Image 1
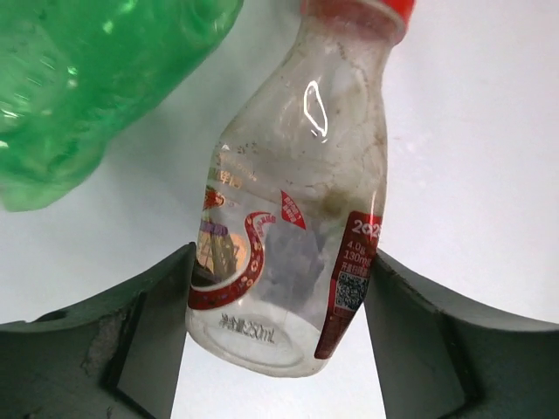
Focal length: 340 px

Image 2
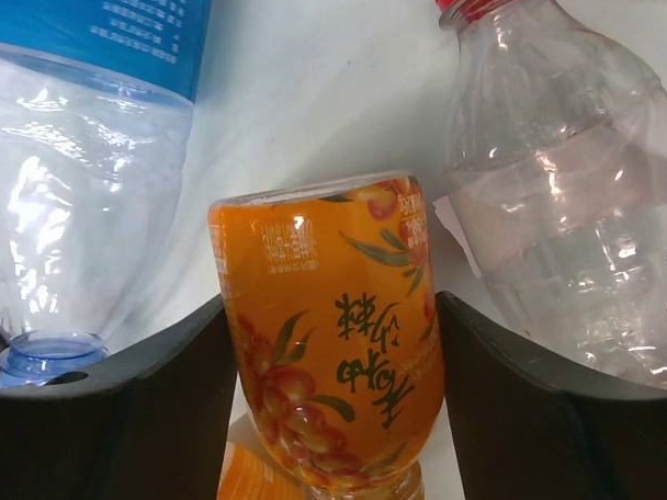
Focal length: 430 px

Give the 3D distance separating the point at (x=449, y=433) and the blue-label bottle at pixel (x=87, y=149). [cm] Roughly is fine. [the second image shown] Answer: Looks like 16 centimetres.
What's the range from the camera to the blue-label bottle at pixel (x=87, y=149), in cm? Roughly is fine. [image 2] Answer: Its depth is about 13 centimetres.
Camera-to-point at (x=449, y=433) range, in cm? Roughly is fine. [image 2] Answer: Somewhere near 17 centimetres.
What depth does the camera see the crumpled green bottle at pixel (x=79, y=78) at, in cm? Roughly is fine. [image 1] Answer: 11 centimetres, roughly.
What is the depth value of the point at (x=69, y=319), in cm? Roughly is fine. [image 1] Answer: About 7 centimetres from the camera.
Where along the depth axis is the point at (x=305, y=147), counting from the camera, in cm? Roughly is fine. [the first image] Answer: I'd say 12 centimetres.
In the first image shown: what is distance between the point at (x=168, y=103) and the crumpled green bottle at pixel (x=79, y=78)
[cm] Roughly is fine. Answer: roughly 5 centimetres
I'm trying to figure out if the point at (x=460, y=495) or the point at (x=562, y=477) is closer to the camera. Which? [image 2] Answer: The point at (x=562, y=477), it seems.
